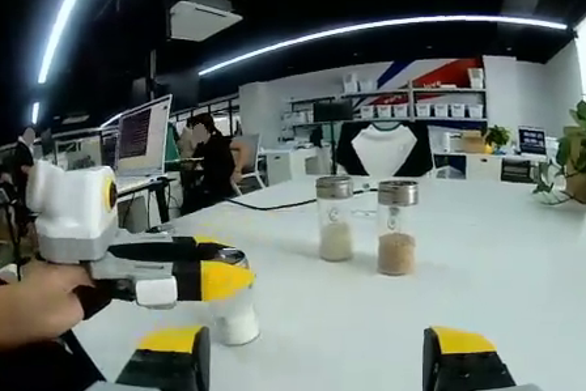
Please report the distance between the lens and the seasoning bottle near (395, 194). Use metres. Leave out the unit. 0.330
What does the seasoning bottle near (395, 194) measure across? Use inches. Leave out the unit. 1.7
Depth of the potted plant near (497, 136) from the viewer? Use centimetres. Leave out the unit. 247.2
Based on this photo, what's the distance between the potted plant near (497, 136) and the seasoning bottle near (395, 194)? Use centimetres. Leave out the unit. 295.3
